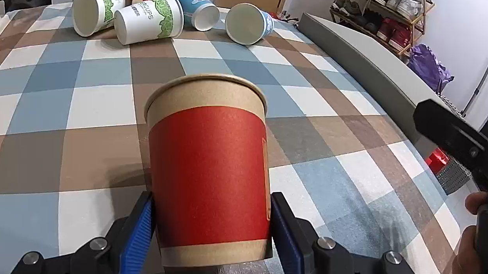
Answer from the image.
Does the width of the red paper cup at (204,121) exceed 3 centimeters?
Yes.

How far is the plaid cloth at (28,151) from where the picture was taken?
Its depth is about 15 centimeters.

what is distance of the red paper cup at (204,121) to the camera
Somewhere near 10 centimeters.

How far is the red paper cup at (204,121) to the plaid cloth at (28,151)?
15 centimeters

